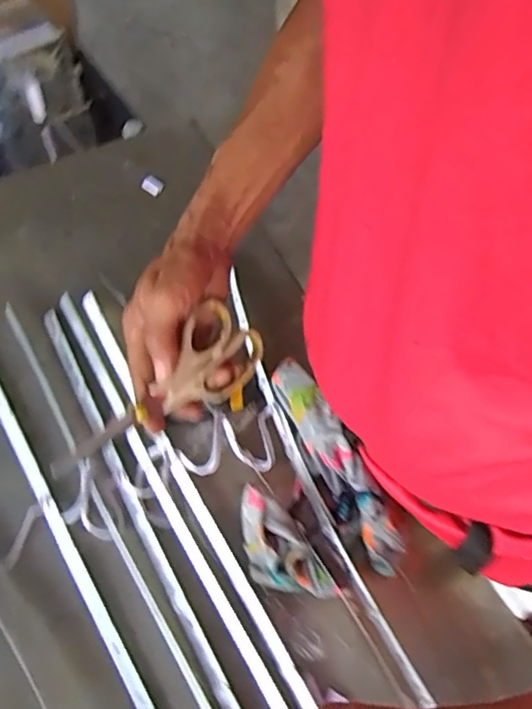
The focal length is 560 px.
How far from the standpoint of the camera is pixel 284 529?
467 mm

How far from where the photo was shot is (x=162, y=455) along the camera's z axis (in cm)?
53.2

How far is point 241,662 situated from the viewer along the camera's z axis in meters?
0.47

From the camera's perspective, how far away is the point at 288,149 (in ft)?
1.48

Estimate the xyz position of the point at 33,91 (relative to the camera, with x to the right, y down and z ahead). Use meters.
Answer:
(-0.349, -0.394, 0.845)

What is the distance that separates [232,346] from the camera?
0.47m

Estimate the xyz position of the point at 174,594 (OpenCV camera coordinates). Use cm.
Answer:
(-8.0, 20.9, 49.0)

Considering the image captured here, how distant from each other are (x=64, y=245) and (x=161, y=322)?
34.6 cm

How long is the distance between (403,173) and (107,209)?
556 mm

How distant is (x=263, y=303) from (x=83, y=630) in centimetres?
37.9

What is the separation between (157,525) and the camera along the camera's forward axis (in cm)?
51.3

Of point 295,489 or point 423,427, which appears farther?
point 295,489

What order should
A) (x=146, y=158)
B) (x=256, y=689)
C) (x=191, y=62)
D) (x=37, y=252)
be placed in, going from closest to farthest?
1. (x=256, y=689)
2. (x=37, y=252)
3. (x=146, y=158)
4. (x=191, y=62)

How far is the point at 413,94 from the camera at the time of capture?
0.22m

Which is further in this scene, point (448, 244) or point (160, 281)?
point (160, 281)

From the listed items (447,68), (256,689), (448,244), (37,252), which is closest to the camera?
(447,68)

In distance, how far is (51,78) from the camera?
0.95 m

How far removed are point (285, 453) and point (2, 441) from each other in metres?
0.29

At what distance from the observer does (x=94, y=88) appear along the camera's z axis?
3.433 feet

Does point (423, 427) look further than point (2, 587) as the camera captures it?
No

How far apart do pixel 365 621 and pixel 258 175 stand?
0.38m

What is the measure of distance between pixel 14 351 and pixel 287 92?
405 mm

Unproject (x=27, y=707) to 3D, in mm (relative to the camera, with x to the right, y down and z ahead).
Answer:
(-193, 286, 456)
